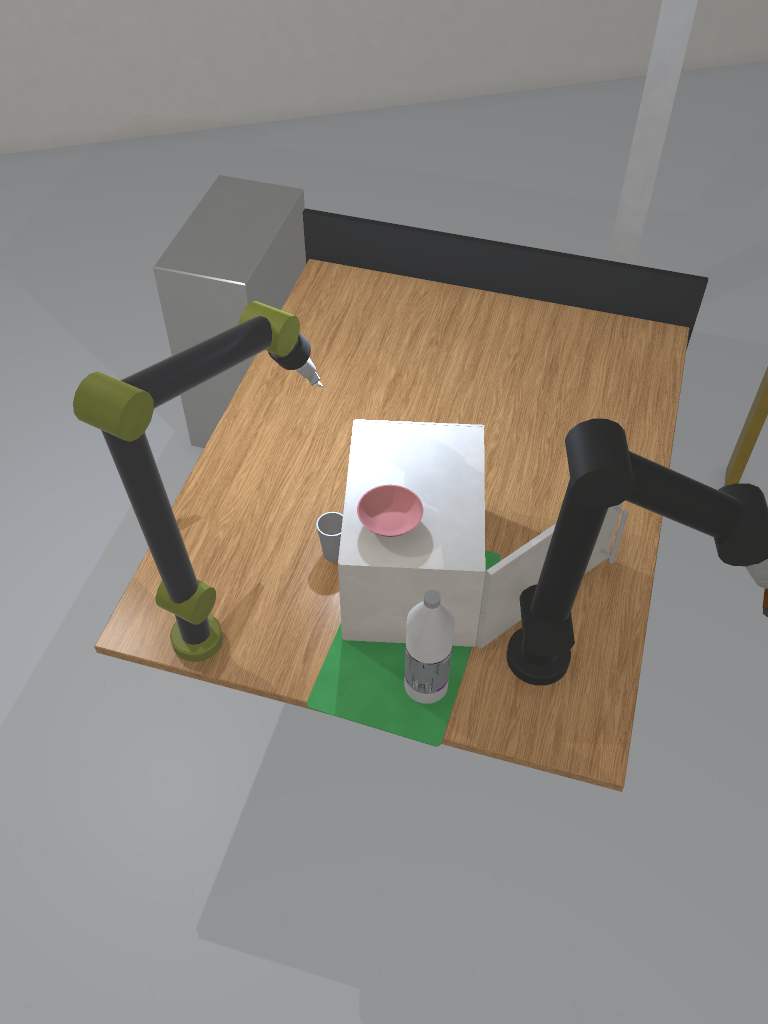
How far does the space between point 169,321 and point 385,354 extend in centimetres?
68.8

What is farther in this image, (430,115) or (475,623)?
(430,115)

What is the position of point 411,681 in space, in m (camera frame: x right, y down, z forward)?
(0.054, 0.331, 1.931)

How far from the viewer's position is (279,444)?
242.5cm

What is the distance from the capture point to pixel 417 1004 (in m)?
2.21

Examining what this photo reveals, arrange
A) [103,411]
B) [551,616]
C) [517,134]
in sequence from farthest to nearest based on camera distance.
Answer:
[517,134]
[551,616]
[103,411]

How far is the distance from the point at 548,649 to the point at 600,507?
0.43 meters

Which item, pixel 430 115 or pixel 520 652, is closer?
pixel 520 652

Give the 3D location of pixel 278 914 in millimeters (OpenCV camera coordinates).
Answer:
(-249, 950, 2332)

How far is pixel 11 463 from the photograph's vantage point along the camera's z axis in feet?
10.63

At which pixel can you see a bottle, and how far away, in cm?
(428, 649), 181.4 cm

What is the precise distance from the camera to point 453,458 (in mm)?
2035

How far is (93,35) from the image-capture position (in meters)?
4.14

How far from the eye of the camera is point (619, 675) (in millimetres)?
2017

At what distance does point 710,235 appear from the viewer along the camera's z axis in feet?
13.29

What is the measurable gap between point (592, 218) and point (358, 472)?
101.37 inches

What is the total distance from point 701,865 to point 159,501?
5.353 feet

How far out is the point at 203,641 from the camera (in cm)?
202.4
